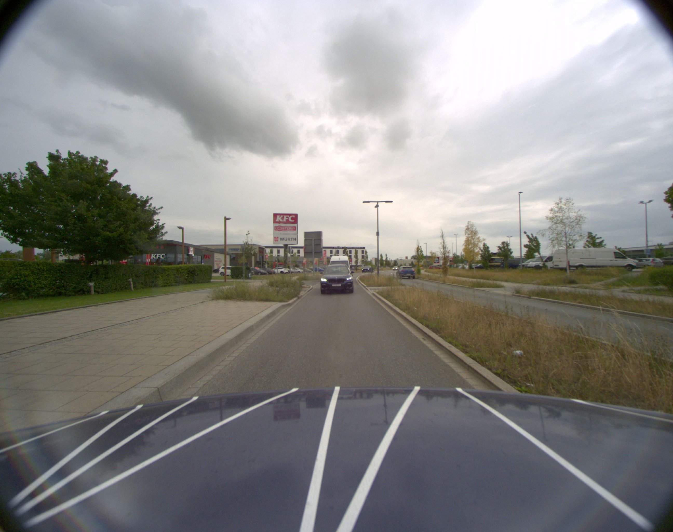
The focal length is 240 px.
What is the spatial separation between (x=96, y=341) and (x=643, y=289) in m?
22.0

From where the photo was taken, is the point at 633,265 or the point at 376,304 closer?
the point at 376,304

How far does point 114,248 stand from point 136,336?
8105 millimetres

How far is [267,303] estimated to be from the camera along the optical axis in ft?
31.9

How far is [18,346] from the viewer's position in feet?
14.3

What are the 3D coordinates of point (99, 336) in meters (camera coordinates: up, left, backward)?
(-1.42, 4.98, -4.93)

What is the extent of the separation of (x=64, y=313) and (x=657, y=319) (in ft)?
56.6

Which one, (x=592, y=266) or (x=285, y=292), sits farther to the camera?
(x=592, y=266)

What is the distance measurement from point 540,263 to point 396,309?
32.2 meters

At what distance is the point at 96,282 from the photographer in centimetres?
1084

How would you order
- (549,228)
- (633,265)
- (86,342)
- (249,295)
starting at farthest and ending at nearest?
(633,265) > (549,228) > (249,295) > (86,342)

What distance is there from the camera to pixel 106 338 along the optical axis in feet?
16.0

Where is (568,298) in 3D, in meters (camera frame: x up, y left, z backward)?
(-1.27, -9.71, -9.93)

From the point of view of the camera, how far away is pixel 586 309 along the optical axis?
8.63 metres

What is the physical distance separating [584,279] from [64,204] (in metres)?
30.1

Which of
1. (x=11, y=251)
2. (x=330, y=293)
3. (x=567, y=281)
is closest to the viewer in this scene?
(x=330, y=293)

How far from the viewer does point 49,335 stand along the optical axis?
5.04m

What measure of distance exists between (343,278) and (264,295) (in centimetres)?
494

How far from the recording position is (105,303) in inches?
343

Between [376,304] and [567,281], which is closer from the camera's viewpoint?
[376,304]

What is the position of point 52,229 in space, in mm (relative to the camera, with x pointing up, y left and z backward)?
(1491, 10907, -9029)

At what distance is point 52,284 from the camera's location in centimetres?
926

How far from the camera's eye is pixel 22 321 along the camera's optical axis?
5.89 m
